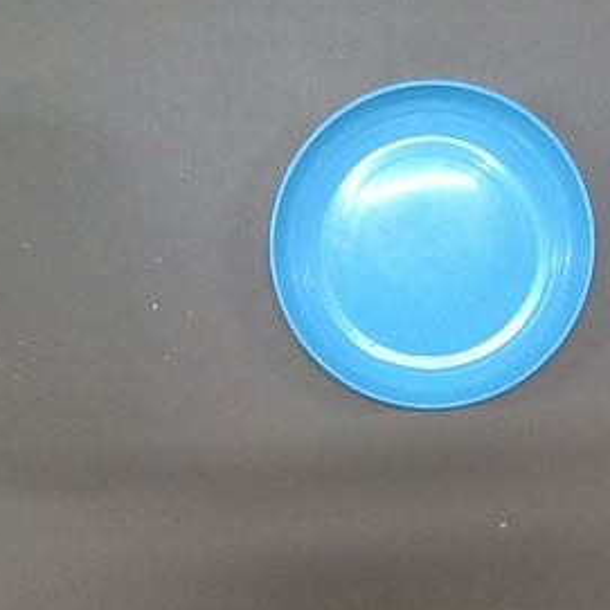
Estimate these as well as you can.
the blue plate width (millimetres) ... 199
